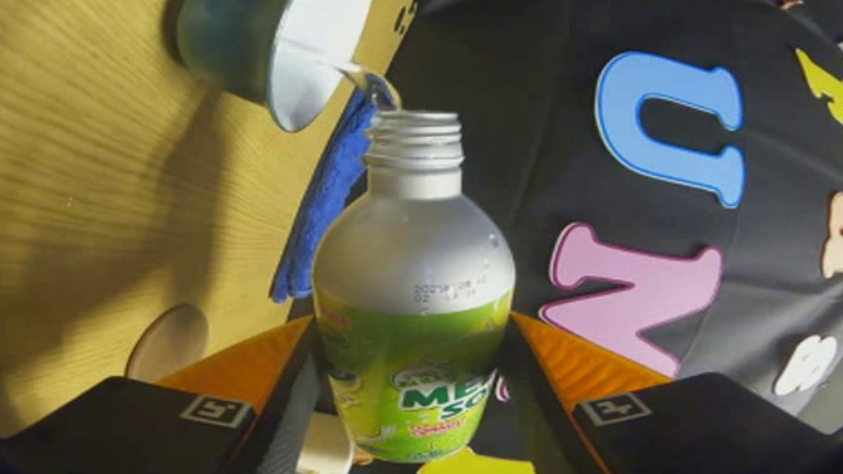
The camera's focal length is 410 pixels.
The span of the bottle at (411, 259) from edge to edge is 5.8 cm.
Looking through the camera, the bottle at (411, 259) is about 10.7 cm away.
